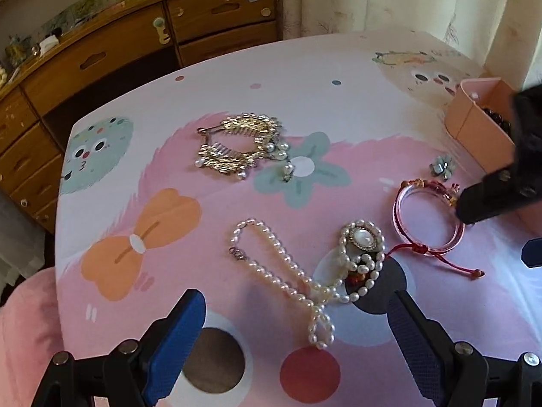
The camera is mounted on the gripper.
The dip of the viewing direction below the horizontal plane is 57 deg.
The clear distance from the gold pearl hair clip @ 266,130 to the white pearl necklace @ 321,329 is 5.2 centimetres.
